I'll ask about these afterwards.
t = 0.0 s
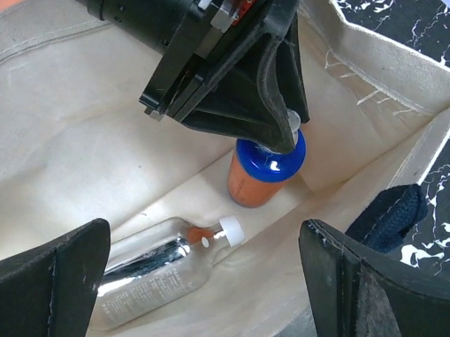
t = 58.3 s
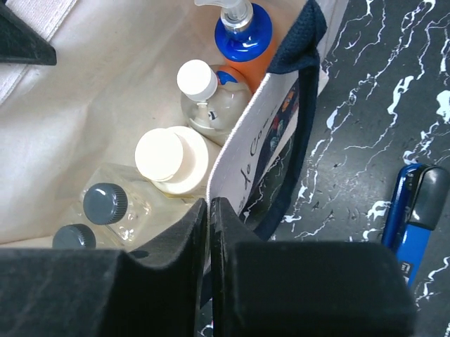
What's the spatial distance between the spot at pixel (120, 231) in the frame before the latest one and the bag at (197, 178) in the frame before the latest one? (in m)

The spot at pixel (120, 231) in the frame before the latest one and the bag at (197, 178) in the frame before the latest one sit about 0.104 m from each other.

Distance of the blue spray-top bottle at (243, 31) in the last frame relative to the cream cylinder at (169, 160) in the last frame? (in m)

The blue spray-top bottle at (243, 31) in the last frame lies at a distance from the cream cylinder at (169, 160) in the last frame of about 0.128 m.

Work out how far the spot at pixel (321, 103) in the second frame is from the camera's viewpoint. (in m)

The z-distance from the camera to the spot at pixel (321, 103) in the second frame is 0.363 m.

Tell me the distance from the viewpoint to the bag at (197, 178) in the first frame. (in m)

The bag at (197, 178) in the first frame lies at roughly 0.396 m from the camera.

